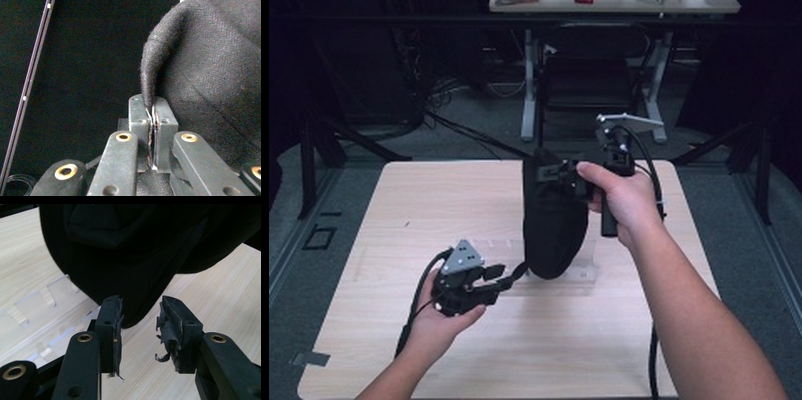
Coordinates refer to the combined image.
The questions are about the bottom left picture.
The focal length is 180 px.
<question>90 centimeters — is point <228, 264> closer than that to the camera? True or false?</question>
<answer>true</answer>
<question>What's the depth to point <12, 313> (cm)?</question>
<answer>20.1</answer>
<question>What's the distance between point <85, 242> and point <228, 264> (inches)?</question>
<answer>13.3</answer>
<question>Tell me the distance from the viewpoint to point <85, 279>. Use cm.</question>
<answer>20.5</answer>
